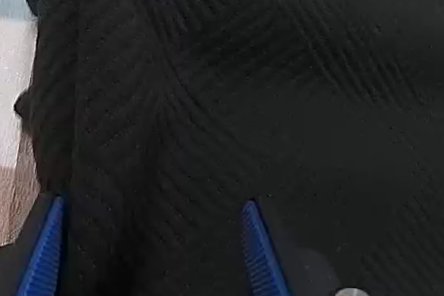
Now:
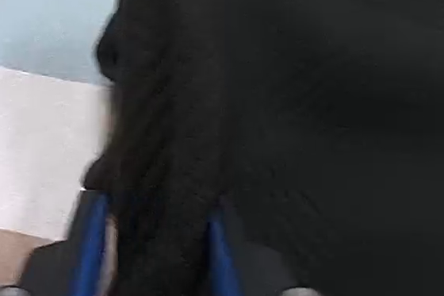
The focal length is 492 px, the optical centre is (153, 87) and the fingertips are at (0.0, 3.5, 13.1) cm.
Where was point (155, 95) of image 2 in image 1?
[70, 32]
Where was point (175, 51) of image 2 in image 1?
out of view
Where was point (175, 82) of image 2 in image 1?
[93, 22]
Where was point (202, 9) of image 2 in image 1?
out of view
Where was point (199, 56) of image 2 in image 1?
out of view
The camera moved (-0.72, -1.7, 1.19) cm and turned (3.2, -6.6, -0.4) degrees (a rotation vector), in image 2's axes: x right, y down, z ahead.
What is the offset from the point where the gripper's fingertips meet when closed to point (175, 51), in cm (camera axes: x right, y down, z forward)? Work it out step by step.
In image 1: out of view, so can't triangulate
Estimated depth ~ 15.0 cm
Right of the camera = (x - centre x) * depth / focal length = (175 - 153) * 15.0 / 492 = 0.7 cm
Down from the camera = (y - centre y) * depth / focal length = (51 - 87) * 15.0 / 492 = -1.1 cm
From the fingertips = (right, down, depth) - fingertips = (0.7, -1.1, 15.0) - (0.0, 3.5, 13.1) = (0.7, -4.6, 1.9) cm
Would closing now pinch that exact spot? no
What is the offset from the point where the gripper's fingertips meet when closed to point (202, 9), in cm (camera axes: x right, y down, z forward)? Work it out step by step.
In image 1: out of view, so can't triangulate
Estimated depth ~ 16.4 cm
Right of the camera = (x - centre x) * depth / focal length = (202 - 153) * 16.4 / 492 = 1.6 cm
Down from the camera = (y - centre y) * depth / focal length = (9 - 87) * 16.4 / 492 = -2.6 cm
From the fingertips = (right, down, depth) - fingertips = (1.6, -2.6, 16.4) - (0.0, 3.5, 13.1) = (1.6, -6.1, 3.3) cm
Would closing now pinch that exact spot? no
